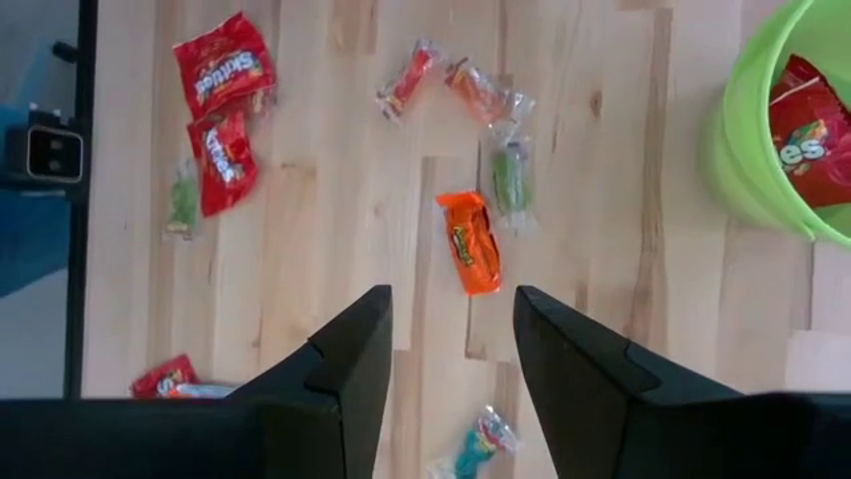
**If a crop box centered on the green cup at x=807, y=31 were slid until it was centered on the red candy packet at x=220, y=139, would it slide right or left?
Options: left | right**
left

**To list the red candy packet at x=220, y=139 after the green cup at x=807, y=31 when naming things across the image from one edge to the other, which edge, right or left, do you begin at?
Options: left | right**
right

